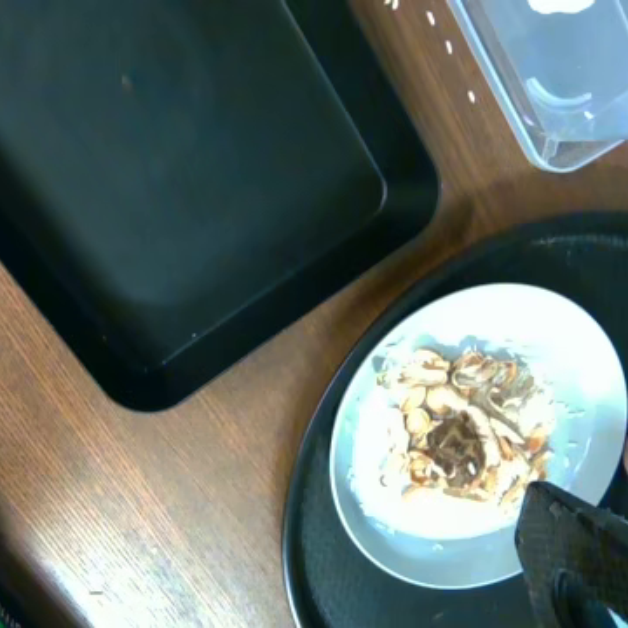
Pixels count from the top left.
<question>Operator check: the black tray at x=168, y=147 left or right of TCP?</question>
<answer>To grasp the black tray at x=168, y=147, the jaws have to slide left.</answer>
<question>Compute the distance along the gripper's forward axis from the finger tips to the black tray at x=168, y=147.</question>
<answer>Looking down the gripper's axis, the fingertips are behind the black tray at x=168, y=147 by 21.9 centimeters.</answer>
